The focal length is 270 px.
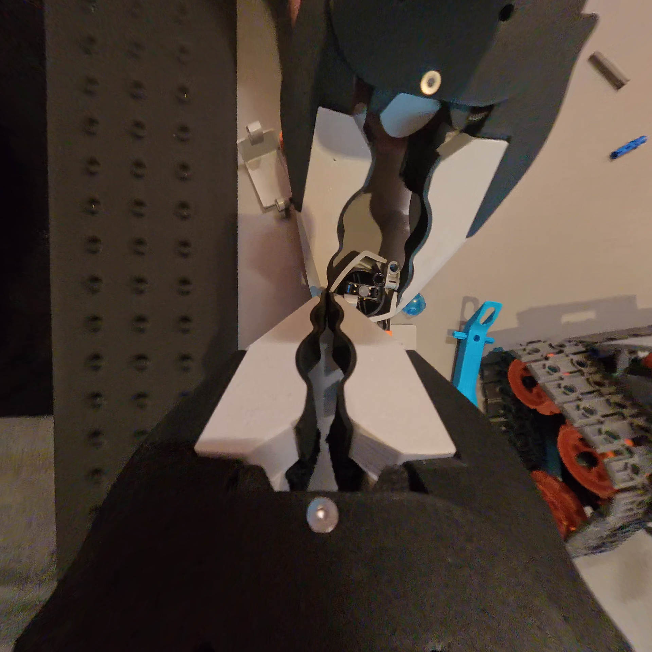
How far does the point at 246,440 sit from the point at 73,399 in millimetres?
150

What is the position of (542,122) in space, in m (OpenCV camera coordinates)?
(0.078, -0.073, 0.098)

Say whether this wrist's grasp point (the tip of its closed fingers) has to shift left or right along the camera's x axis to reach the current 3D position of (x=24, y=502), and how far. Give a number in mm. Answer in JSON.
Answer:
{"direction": "left", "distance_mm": 960}

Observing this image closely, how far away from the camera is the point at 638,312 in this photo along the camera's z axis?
0.653 ft

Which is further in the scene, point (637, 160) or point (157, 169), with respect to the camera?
point (637, 160)

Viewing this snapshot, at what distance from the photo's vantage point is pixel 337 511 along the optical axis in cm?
5.1

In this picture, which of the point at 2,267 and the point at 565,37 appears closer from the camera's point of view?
the point at 565,37

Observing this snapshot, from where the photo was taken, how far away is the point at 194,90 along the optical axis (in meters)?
0.16

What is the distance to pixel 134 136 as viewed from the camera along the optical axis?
0.15m

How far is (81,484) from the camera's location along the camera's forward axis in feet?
0.51

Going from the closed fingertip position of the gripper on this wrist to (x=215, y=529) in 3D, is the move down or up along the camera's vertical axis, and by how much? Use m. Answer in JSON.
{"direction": "down", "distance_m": 0.050}

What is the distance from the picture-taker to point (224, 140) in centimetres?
16.3

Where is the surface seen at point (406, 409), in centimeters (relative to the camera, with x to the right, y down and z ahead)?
(2.2, 2.3, 7.4)

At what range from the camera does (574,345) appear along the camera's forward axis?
0.16 m

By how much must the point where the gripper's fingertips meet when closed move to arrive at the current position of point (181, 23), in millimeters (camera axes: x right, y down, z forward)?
(-82, -155, 1)

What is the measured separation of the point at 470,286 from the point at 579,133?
0.13 meters

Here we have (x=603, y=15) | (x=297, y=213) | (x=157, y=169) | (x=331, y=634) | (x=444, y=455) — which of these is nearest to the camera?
(x=331, y=634)

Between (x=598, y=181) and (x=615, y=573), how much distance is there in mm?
286

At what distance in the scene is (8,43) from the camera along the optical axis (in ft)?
0.49

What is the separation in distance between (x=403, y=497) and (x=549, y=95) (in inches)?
5.26

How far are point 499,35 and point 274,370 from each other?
0.12 m

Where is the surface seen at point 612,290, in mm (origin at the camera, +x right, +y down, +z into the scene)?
(206, -26, 197)

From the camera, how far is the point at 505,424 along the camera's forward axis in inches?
7.54

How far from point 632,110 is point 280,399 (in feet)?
1.03

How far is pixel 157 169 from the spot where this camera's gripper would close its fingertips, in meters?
0.12

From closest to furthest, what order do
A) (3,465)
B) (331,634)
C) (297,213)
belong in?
(331,634), (297,213), (3,465)

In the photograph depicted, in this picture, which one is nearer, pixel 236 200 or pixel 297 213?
pixel 297 213
